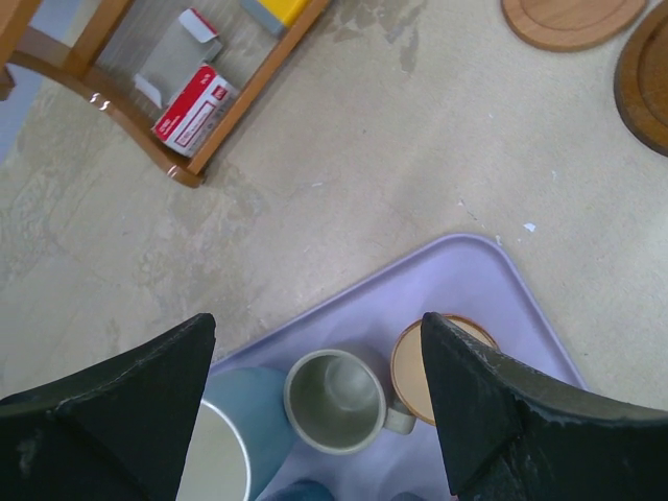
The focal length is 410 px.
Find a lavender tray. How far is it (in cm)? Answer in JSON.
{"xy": [462, 276], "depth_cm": 28.1}
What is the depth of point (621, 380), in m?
0.253
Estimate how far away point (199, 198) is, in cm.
35.4
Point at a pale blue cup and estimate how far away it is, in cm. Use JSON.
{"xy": [244, 437], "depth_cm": 22.0}
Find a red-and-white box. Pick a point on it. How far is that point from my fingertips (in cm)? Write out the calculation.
Where the fingertips would meet: at (316, 322), depth ≈ 14.8 cm
Red-and-white box: at (191, 117), depth ≈ 31.3 cm
Forward = object depth - fingertip depth = 31.3 - 14.8 = 16.5 cm
Right of the fingertips ≈ -10.6 cm
Down from the fingertips ≈ -13.1 cm
Total distance = sqrt(forward^2 + right^2 + down^2) = sqrt(16.5^2 + (-10.6)^2 + (-13.1)^2) = 23.6 cm
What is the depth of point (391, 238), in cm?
30.1
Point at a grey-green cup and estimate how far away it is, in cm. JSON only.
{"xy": [339, 401], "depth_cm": 29.9}
